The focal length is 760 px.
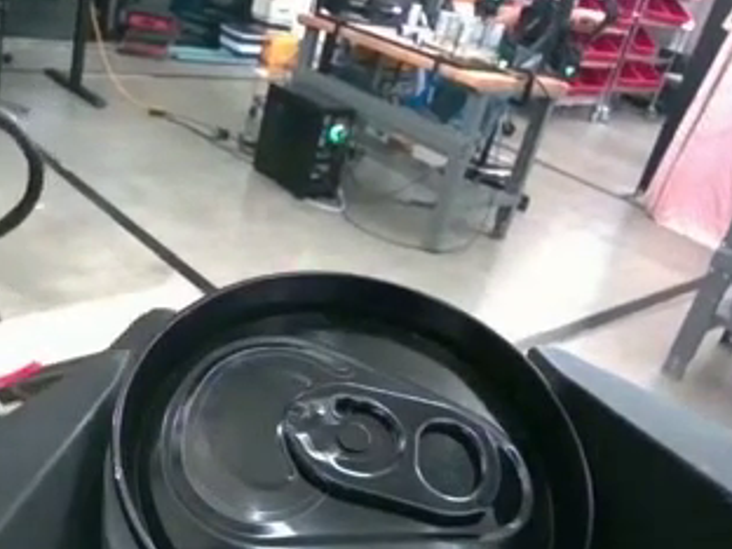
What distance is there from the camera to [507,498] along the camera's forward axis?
0.089 meters

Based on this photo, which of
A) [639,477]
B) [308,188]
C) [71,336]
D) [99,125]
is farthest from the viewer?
[99,125]

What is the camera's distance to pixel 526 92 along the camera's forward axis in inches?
140.17

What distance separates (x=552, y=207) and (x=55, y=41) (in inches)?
130.23

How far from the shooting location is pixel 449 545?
8.4 cm

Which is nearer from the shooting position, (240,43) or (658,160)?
(658,160)

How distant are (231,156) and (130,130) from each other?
61.6cm

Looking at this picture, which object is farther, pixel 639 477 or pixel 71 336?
pixel 71 336

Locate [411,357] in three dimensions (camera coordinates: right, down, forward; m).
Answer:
(0.006, 0.011, 0.103)

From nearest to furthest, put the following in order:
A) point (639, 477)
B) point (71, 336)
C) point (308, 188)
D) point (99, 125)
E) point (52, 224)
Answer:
point (639, 477) → point (71, 336) → point (52, 224) → point (308, 188) → point (99, 125)

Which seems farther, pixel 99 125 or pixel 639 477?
pixel 99 125

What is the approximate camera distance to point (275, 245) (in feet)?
10.796

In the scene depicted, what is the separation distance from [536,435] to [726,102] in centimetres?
481.1

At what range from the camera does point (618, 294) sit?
3.714 meters

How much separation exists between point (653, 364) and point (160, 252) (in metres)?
1.979

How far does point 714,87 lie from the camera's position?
443.7 centimetres

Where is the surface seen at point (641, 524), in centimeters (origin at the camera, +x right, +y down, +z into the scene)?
(2.8, 2.6, 8.3)

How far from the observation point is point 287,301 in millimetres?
103

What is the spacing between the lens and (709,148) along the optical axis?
4.507 m

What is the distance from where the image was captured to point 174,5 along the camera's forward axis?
5458mm

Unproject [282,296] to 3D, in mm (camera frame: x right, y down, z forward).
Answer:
(-12, 3, 103)

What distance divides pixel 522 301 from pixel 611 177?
2477 millimetres

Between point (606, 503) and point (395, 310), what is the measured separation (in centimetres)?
3.5
